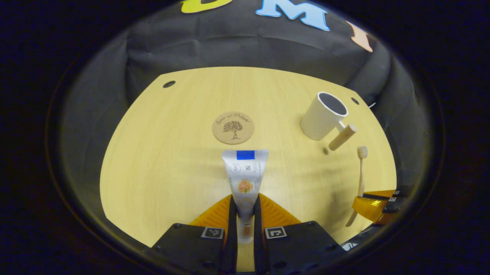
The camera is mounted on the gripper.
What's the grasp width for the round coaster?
about 98 millimeters
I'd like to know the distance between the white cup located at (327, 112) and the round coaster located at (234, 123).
about 209 millimeters
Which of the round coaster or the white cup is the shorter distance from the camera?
the white cup
